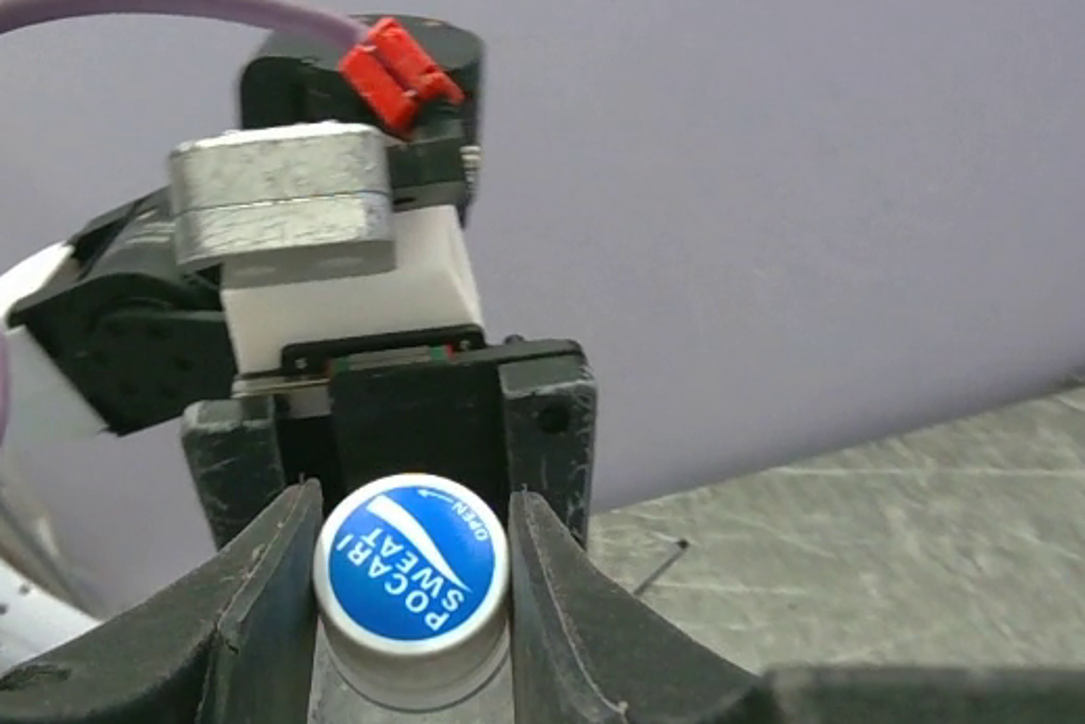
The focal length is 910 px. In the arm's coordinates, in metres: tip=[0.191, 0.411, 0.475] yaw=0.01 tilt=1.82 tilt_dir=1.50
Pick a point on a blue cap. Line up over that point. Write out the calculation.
Blue cap: pixel (410, 563)
Going straight down, the gripper lands: below the picture
Error right in the picture ~ 0.002 m
Error up in the picture ~ -0.018 m, after correcting for the viewing angle (in raw pixels, the point is above the landing spot)
Picture right, in the arm's axes = (cos(yaw), sin(yaw)) = (cos(0.01), sin(0.01)) = (1.000, 0.010)
Picture up, in the arm's axes = (-sin(yaw), cos(yaw)) = (-0.010, 1.000)
Move = error right * picture right + error up * picture up = 0.002 * (1.000, 0.010) + (-0.018) * (-0.010, 1.000) = (0.002, -0.018) m
New position = tip + move = (0.191, 0.411) + (0.002, -0.018) = (0.193, 0.393) m
Length of the move = sqrt(0.002**2 + (-0.018)**2) = 0.018 m
Lined up already (within 0.02 m)? 0.018 < 0.02, so yes
